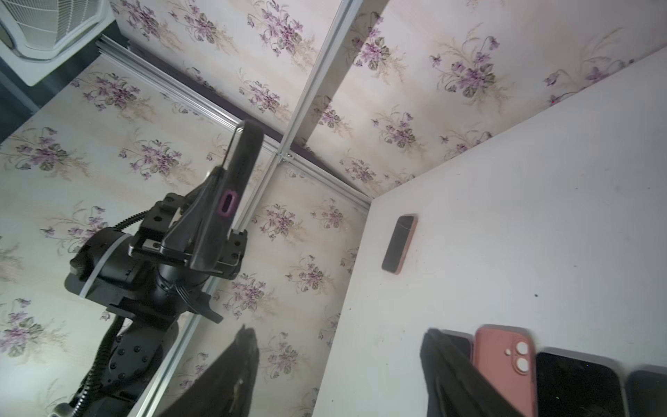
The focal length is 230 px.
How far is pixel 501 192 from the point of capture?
426mm

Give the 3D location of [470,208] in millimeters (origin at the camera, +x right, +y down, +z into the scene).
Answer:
(267, 4, 472)

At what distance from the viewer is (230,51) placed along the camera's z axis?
64.3 centimetres

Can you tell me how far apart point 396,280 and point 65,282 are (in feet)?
1.811

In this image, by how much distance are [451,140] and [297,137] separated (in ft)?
1.679

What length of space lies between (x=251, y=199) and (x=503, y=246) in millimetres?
653

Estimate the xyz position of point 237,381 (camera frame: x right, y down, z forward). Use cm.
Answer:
(-3.3, 5.3, 7.6)

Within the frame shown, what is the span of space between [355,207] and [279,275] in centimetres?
37.6

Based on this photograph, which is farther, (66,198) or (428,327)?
(66,198)

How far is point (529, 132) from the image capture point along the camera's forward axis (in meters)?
0.430

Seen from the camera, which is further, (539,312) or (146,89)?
(146,89)

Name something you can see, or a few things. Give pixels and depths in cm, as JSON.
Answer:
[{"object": "pink case", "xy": [505, 364], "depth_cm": 30.5}]

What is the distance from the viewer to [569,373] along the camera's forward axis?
24.8cm

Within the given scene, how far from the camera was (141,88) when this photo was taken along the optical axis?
703mm

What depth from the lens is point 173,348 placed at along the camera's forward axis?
0.569 m

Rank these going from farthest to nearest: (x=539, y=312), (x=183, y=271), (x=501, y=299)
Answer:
(x=501, y=299), (x=539, y=312), (x=183, y=271)

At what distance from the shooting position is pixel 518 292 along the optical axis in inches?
13.06

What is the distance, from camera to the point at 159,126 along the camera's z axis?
700 mm
